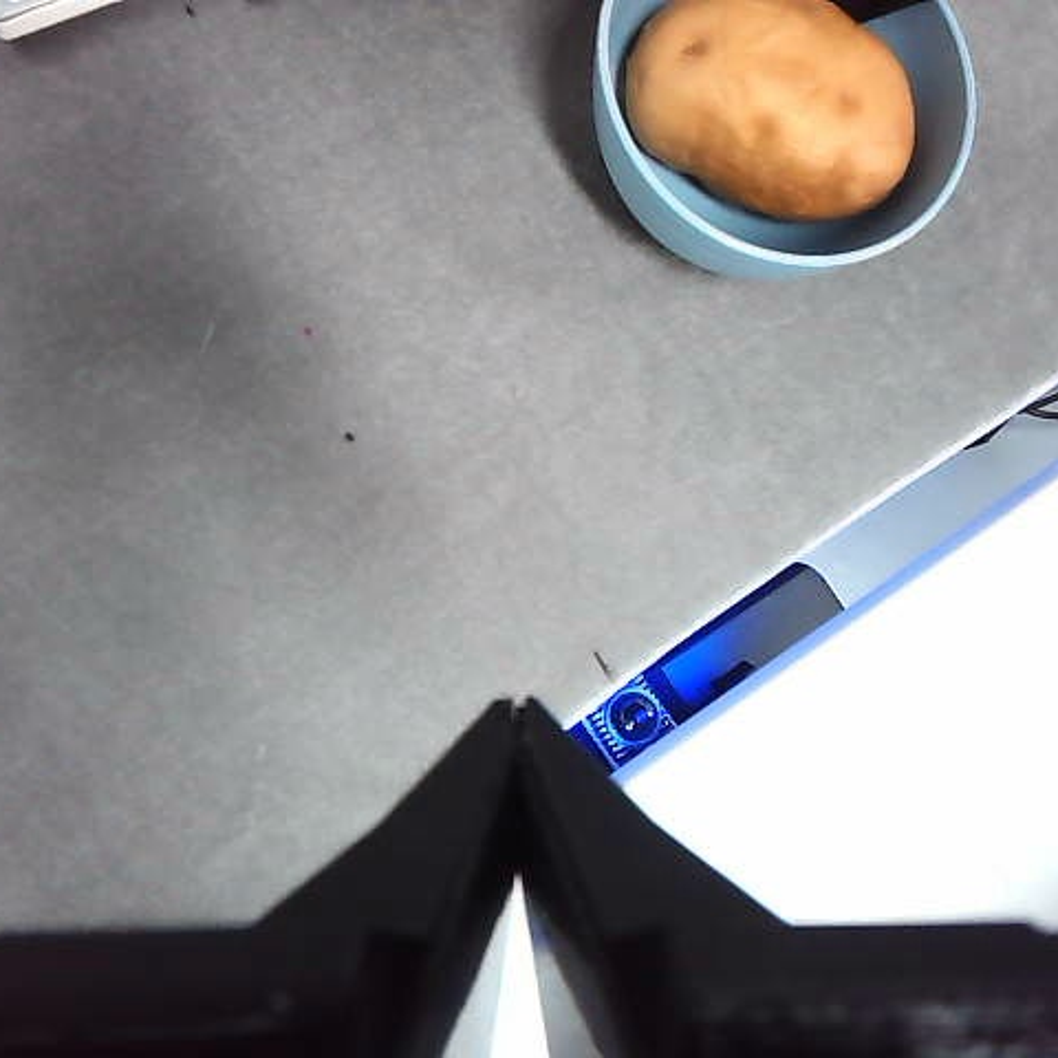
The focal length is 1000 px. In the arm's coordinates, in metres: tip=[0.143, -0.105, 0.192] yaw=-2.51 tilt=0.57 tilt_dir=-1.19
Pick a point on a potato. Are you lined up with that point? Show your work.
Potato: at (774, 100)
Going straight down, the gripper lands at: (423, 742)
Error right in the image: about 0.098 m
Error up in the image: about 0.188 m
Image right, in the arm's axes = (cos(yaw), sin(yaw)) = (cos(-2.51), sin(-2.51)) = (-0.807, -0.590)
Image up, in the arm's axes = (-sin(yaw), cos(yaw)) = (0.590, -0.807)
Move = error right * image right + error up * image up = 0.098 * (-0.807, -0.590) + 0.188 * (0.590, -0.807) = (0.032, -0.210) m
New position = tip + move = (0.143, -0.105) + (0.032, -0.210) = (0.175, -0.315) m
Length of the move = sqrt(0.032^2 + (-0.210)^2) = 0.212 m
Lined up (within 0.02 m)? 0.212 >= 0.02, so no
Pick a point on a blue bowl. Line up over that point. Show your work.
Blue bowl: at (730, 241)
Going straight down, the gripper lands at: (423, 742)
Error right in the image: about 0.083 m
Error up in the image: about 0.144 m
Image right, in the arm's axes = (cos(yaw), sin(yaw)) = (cos(-2.51), sin(-2.51)) = (-0.807, -0.590)
Image up, in the arm's axes = (-sin(yaw), cos(yaw)) = (0.590, -0.807)
Move = error right * image right + error up * image up = 0.083 * (-0.807, -0.590) + 0.144 * (0.590, -0.807) = (0.018, -0.165) m
New position = tip + move = (0.143, -0.105) + (0.018, -0.165) = (0.161, -0.270) m
Length of the move = sqrt(0.018^2 + (-0.165)^2) = 0.166 m
Lined up already (within 0.02 m)? 0.166 >= 0.02, so no
